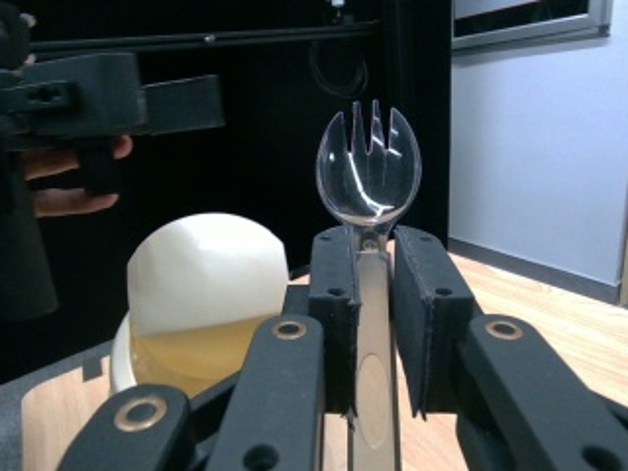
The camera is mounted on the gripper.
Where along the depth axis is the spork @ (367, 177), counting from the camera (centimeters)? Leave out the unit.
12.2
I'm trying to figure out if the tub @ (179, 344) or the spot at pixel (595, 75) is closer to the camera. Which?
tub @ (179, 344)
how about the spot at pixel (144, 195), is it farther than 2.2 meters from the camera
no
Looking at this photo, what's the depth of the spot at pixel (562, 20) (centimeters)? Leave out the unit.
130.1
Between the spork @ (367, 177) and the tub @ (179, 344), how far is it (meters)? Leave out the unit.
0.169
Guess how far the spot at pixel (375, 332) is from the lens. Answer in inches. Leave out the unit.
3.6
